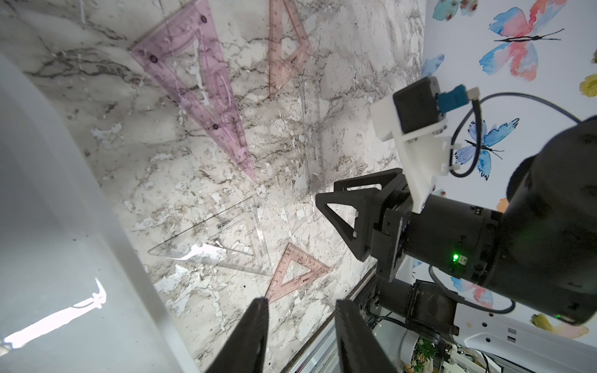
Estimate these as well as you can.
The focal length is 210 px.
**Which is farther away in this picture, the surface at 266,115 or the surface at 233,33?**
surface at 266,115

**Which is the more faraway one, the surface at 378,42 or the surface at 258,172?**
surface at 378,42

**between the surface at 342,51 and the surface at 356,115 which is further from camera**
surface at 356,115

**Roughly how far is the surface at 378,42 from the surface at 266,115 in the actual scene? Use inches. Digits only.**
10.8

